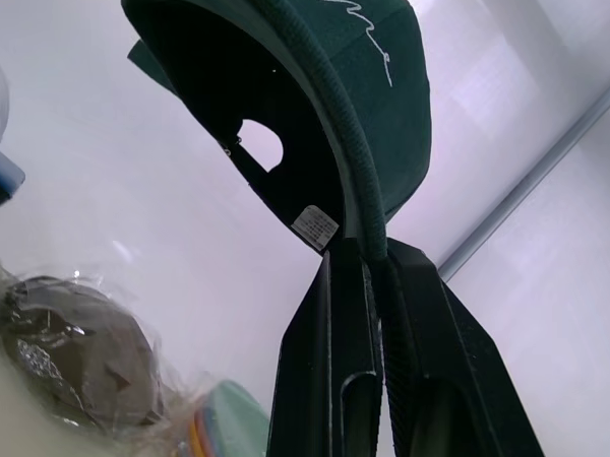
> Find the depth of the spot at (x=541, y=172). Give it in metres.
0.82 metres.
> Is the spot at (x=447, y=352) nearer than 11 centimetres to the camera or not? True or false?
True.
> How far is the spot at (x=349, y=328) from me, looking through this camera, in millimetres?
68 millimetres.
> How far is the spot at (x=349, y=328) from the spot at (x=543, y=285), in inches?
36 inches.
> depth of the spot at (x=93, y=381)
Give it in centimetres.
44 centimetres.
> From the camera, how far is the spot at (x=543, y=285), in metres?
0.84 metres.
